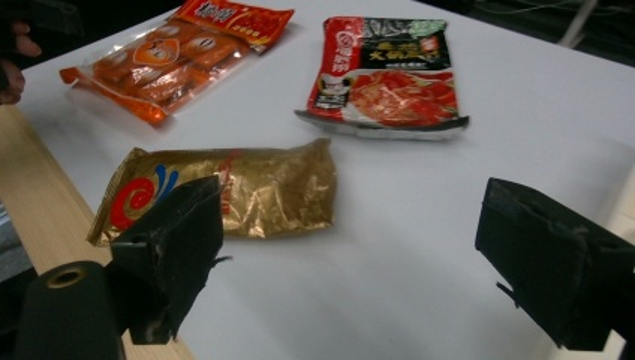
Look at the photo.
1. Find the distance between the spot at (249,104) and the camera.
35.7 cm
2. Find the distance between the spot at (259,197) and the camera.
24.5 cm
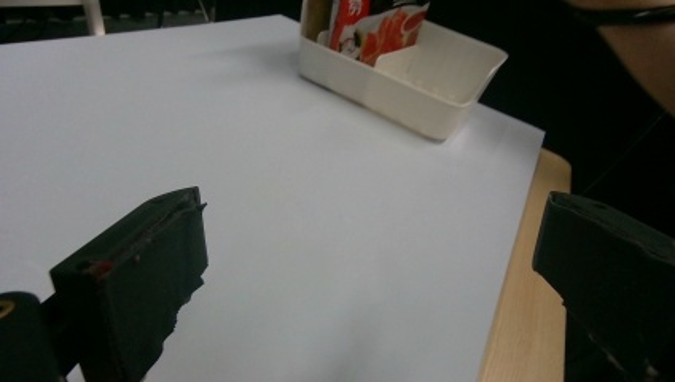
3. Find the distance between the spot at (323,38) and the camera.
41.4 cm
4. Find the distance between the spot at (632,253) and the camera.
6.3 cm
